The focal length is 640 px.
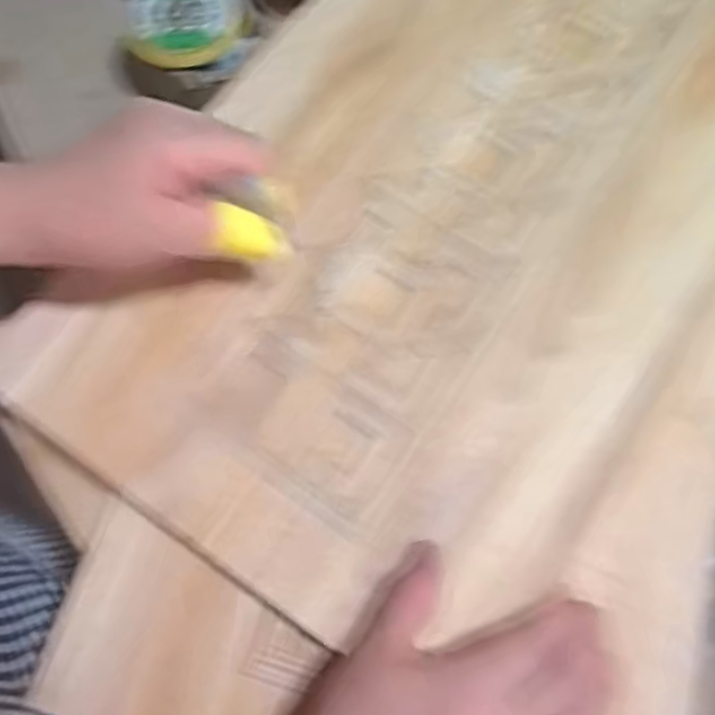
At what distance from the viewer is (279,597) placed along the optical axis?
1.037ft

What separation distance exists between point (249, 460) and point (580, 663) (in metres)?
0.189

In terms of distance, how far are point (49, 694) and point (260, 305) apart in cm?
23.2

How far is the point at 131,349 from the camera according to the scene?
1.146 feet

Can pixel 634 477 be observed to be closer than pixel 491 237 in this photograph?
Yes

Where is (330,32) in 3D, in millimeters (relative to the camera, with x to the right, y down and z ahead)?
(-19, -214, 433)

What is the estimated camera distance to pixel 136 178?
289mm

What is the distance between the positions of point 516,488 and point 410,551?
0.218 feet

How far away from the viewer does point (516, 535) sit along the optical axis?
1.094ft

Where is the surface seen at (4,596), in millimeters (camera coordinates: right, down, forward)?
(-198, 134, 340)

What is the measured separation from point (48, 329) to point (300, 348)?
14.2 centimetres

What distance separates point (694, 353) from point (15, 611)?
0.413 meters

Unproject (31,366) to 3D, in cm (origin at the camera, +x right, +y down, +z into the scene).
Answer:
(-18.0, 0.6, 34.2)

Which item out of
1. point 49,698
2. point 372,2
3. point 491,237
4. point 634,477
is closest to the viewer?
point 49,698

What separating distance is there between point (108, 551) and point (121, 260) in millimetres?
156

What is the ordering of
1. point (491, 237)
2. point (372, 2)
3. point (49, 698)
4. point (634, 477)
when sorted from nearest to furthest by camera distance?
point (49, 698) → point (634, 477) → point (491, 237) → point (372, 2)

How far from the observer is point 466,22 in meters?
0.445

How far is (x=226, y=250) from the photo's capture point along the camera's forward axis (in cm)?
31.7

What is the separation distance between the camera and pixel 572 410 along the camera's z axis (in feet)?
1.177

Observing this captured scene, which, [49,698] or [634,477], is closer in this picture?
[49,698]

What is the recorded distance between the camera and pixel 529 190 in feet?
1.339

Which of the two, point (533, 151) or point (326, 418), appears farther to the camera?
point (533, 151)

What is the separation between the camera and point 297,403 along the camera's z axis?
352mm
